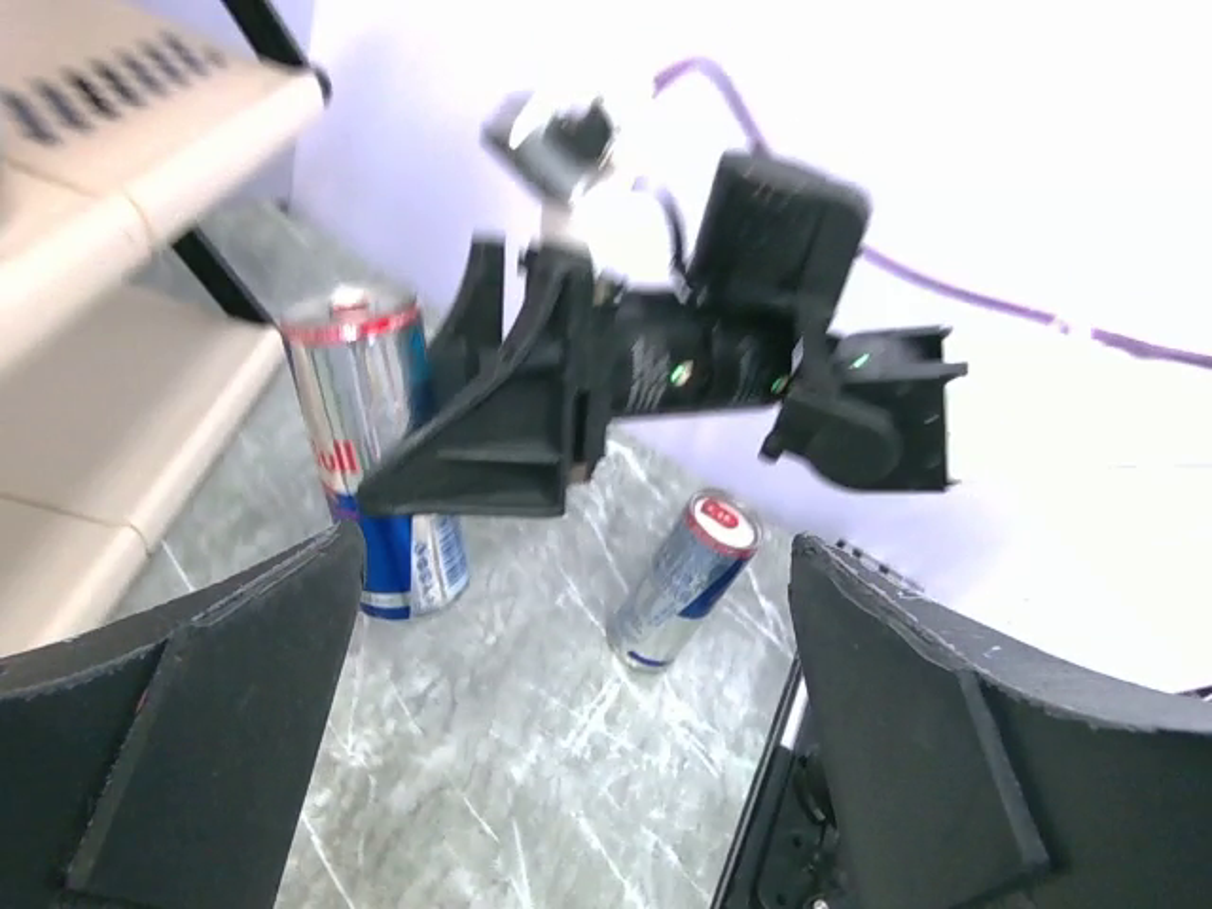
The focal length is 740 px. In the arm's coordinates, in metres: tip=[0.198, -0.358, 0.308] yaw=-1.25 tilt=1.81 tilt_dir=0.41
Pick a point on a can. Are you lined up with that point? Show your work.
Can: at (355, 341)
Going straight down, the gripper lands: below the picture
Error right in the picture ≈ -0.072 m
Error up in the picture ≈ 0.130 m
Picture right, in the arm's axes = (cos(yaw), sin(yaw)) = (cos(-1.25), sin(-1.25)) = (0.315, -0.949)
Picture up, in the arm's axes = (-sin(yaw), cos(yaw)) = (0.949, 0.315)
Move = error right × picture right + error up × picture up = -0.072 × (0.315, -0.949) + 0.130 × (0.949, 0.315) = (0.101, 0.109) m
Target = tip + move = (0.198, -0.358) + (0.101, 0.109) = (0.299, -0.249) m
Distance to move = √(0.101² + 0.109²) = 0.149 m
Lined up (within 0.02 m)? 0.149 ≥ 0.02, so no
